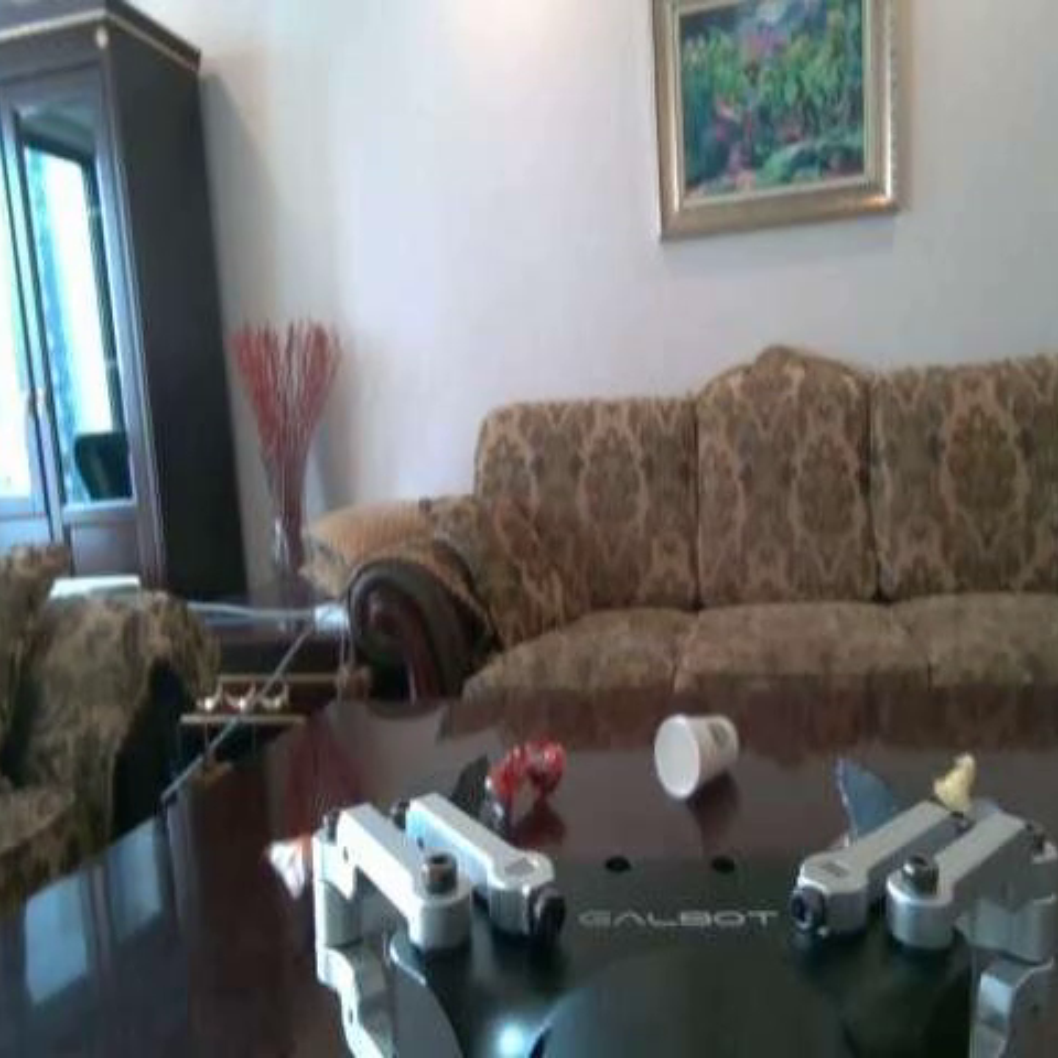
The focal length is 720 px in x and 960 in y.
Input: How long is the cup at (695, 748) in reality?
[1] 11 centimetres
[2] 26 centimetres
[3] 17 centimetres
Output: 1
